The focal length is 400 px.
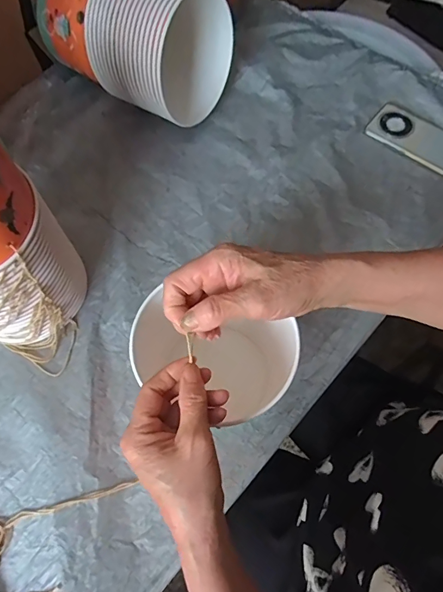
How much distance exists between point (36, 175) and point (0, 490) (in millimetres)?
449

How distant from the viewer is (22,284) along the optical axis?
0.42m

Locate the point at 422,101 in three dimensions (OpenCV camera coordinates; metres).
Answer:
(0.322, -0.305, 0.700)

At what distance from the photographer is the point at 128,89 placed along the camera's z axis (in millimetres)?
615

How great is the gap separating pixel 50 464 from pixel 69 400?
77mm

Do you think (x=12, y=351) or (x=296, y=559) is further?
(x=12, y=351)

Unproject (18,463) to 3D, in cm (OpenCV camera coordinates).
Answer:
(-24.4, 20.2, 44.7)

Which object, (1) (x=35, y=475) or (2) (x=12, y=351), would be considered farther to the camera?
(2) (x=12, y=351)

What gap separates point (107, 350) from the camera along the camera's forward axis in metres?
0.51

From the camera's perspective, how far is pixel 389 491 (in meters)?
0.32

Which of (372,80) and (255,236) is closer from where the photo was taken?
(255,236)

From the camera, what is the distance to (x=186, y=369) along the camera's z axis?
1.073 feet

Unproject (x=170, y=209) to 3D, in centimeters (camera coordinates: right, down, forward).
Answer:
(-7.8, -12.4, 61.8)

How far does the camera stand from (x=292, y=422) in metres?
0.47

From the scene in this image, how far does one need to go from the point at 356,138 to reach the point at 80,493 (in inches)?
25.42

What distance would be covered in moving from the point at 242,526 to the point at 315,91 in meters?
0.69

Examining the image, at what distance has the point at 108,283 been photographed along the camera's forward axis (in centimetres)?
55.7

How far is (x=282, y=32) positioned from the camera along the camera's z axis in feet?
2.50

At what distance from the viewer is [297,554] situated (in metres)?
0.45

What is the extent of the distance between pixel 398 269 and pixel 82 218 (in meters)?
0.45

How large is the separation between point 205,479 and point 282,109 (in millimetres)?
608

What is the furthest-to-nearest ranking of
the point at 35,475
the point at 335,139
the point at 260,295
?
the point at 335,139 → the point at 35,475 → the point at 260,295

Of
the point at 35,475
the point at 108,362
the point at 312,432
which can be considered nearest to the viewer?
the point at 35,475
